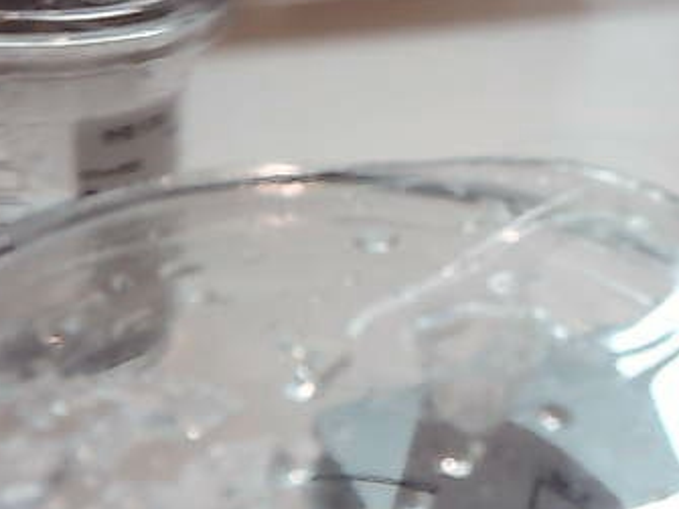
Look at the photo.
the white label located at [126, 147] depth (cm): 22.9
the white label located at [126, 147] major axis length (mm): 28
